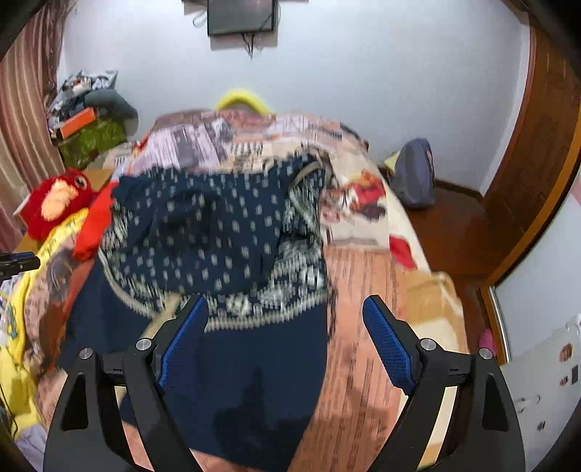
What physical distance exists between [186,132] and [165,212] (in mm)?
418

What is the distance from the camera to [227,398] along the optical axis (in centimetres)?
17.2

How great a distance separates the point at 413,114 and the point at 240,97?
111.9 cm

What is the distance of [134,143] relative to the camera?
2.737 ft

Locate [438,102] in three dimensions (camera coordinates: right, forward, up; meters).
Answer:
(1.027, 0.998, 0.910)

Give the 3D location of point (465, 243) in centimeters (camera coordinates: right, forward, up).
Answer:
(116.1, 107.7, -1.7)

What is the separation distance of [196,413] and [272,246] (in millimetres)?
233

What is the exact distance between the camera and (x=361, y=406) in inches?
7.33

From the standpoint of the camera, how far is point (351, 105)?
116.2 cm

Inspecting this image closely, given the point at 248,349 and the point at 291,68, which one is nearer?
the point at 248,349

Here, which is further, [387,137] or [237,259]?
[387,137]

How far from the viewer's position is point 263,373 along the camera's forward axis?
201 millimetres

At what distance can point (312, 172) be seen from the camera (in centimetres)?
39.8

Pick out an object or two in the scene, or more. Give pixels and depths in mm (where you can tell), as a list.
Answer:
- navy patterned garment (232,232): 317 mm
- bed (367,291)
- red plush toy (55,203)

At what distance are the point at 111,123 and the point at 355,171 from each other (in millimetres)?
1702

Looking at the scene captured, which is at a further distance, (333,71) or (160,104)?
(160,104)

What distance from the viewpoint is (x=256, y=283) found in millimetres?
291

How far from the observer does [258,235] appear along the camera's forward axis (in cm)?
32.0
